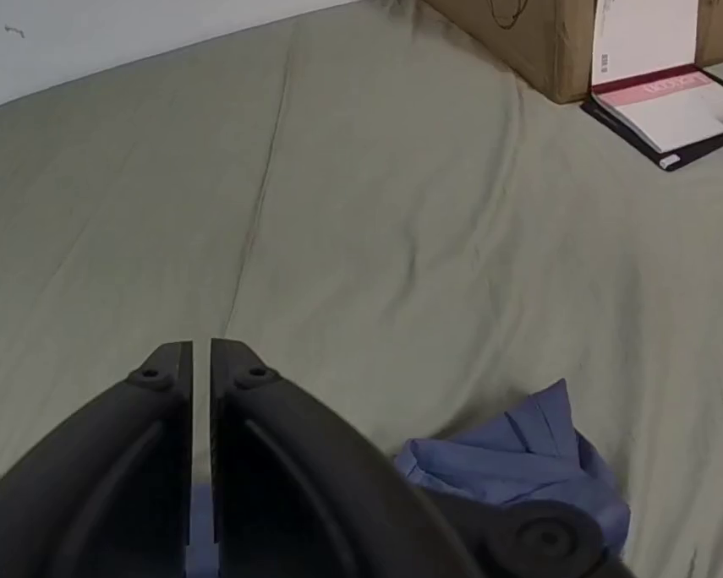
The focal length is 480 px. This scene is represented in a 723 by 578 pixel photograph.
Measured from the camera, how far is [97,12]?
2.626ft

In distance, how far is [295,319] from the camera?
408 mm

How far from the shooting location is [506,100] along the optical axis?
1.962ft

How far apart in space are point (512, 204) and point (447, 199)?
6.6 centimetres

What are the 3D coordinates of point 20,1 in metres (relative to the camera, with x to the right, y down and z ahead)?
(-0.725, -0.613, 0.716)

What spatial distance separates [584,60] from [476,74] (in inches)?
6.64

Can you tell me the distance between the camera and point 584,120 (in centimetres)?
55.4

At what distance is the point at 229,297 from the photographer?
429 mm

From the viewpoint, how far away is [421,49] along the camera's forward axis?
73.3 cm

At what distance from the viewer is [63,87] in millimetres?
864

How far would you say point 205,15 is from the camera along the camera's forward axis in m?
0.885

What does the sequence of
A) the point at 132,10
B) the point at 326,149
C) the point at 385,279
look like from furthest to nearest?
the point at 132,10, the point at 326,149, the point at 385,279

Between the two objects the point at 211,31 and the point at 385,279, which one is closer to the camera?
the point at 385,279

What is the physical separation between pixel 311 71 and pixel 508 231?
0.459 meters

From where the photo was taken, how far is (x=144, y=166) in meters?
0.588

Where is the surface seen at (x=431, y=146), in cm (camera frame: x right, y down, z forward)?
(8.7, -15.9, 55.0)

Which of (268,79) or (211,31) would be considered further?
(211,31)

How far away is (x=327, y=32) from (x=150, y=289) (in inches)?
25.56

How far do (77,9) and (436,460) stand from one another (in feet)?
3.522

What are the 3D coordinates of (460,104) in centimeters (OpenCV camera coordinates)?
(14.0, -23.1, 60.5)

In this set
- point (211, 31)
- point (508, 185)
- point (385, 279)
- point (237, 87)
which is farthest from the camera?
point (211, 31)

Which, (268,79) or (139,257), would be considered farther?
(268,79)

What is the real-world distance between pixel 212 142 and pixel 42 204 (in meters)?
0.261
